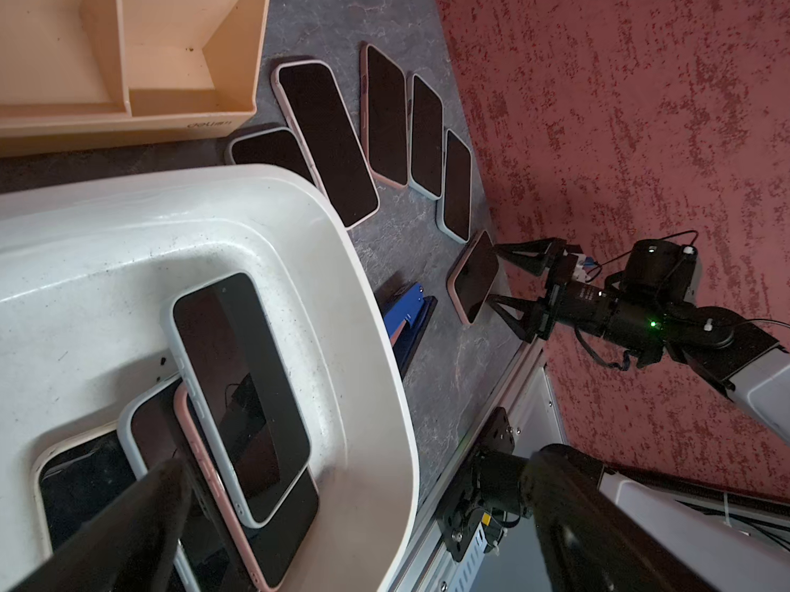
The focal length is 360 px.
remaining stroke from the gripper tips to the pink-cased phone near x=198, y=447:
3.3 inches
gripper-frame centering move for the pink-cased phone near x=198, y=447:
3.8 inches to the left; 3.8 inches down
